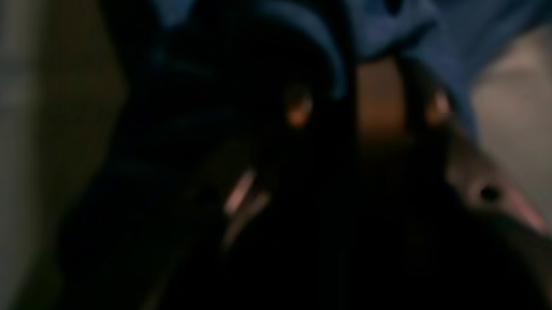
Q: Give me the range from the camera to the spot at pixel [34, 143].
A: That's 6.5 inches.
Q: Report the depth value at the spot at pixel [491, 93].
A: Looks like 8.3 inches.
Q: Determine whether the spot at pixel [461, 35] is positioned at a distance of less than 20 inches from the camera.
A: yes
Q: Assess if the spot at pixel [40, 114] is at a larger distance from the camera than the spot at pixel [547, 65].
A: no
Q: What distance is the spot at pixel [529, 15] from the camera at?
A: About 8.3 inches.
Q: What is the distance between the camera and the spot at pixel [484, 106]?
A: It's 8.2 inches away.
Q: Find the distance between the spot at pixel [547, 65] and the spot at pixel [461, 35].
A: ~1.9 inches
Q: If you stretched a string from the spot at pixel [491, 93] straight to the spot at pixel [34, 143], how long would it be?
A: Roughly 6.0 inches.
